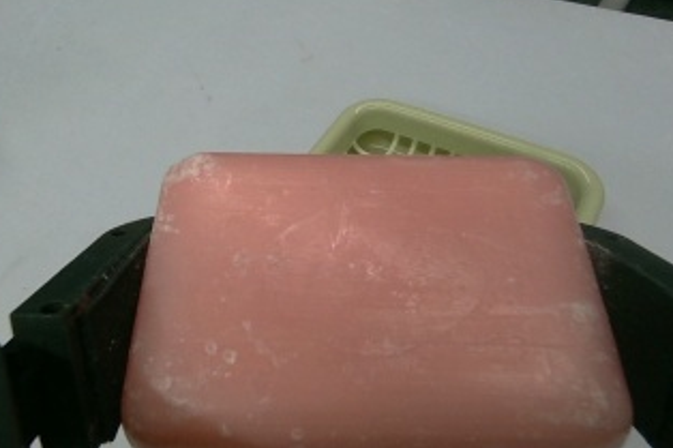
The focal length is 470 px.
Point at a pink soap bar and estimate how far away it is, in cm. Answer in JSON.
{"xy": [374, 326], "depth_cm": 6.9}
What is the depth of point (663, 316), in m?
0.068
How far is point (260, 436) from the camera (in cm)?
6.4
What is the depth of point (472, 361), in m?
0.067
